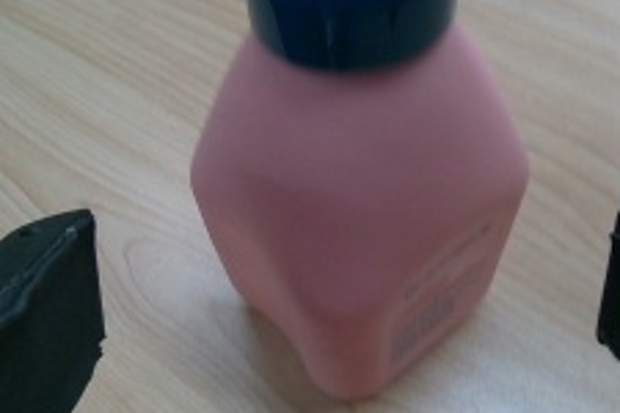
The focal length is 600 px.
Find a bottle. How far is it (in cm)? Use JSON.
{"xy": [359, 163], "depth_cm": 11.4}
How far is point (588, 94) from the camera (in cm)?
24.0
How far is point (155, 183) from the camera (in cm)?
23.7
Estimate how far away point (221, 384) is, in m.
0.187
